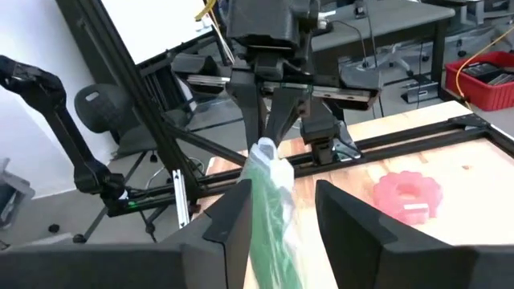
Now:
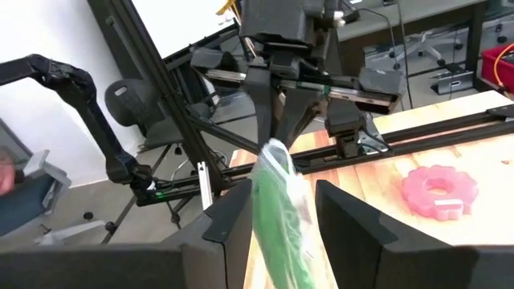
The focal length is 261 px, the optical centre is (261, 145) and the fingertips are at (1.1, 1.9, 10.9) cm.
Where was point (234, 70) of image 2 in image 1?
[216, 74]
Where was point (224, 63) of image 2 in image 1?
[205, 68]
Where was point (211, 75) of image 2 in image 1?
[192, 81]
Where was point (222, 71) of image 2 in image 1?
[203, 76]
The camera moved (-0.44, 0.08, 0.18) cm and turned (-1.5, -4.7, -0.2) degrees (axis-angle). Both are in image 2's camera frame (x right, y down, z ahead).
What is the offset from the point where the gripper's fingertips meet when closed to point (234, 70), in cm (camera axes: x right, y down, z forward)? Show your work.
In image 1: (216, 74)
Lens distortion: small
Corrected for the turn = (216, 74) rotated by (1.5, 4.7, 0.2) degrees = (238, 67)
Parallax in x = 238 − 234 = 4 px, too small to triangulate
Depth by eye ≈ 24.5 cm
Right of the camera = (x − centre x) × depth ÷ focal length = (234 − 261) × 24.5 ÷ 261 = -2.5 cm
Down from the camera = (y − centre y) × depth ÷ focal length = (70 − 145) × 24.5 ÷ 261 = -7.0 cm
Offset = (right, down, depth) − fingertips = (-2.5, -7.0, 24.5) − (1.1, 1.9, 10.9) = (-3.6, -8.9, 13.6) cm
Between the fingers? no
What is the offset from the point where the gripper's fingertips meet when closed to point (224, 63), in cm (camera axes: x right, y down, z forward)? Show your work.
In image 1: (205, 68)
Lens distortion: small
Corrected for the turn = (205, 68) rotated by (1.5, 4.7, 0.2) degrees = (227, 61)
Parallax in x = 227 − 224 = 3 px, too small to triangulate
Depth by eye ≈ 24.0 cm
Right of the camera = (x − centre x) × depth ÷ focal length = (224 − 261) × 24.0 ÷ 261 = -3.4 cm
Down from the camera = (y − centre y) × depth ÷ focal length = (63 − 145) × 24.0 ÷ 261 = -7.5 cm
Offset = (right, down, depth) − fingertips = (-3.4, -7.5, 24.0) − (1.1, 1.9, 10.9) = (-4.5, -9.4, 13.1) cm
Between the fingers? no
